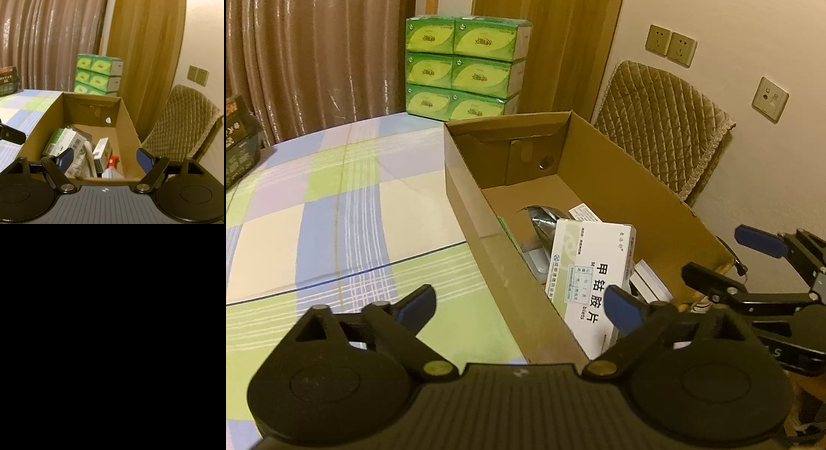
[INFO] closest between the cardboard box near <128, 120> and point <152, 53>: cardboard box near <128, 120>
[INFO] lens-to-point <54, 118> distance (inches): 14.0
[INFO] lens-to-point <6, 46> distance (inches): 44.5
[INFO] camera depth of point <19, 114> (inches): 18.5
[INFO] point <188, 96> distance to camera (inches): 24.5
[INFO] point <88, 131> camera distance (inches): 18.0
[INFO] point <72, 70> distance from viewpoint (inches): 59.0
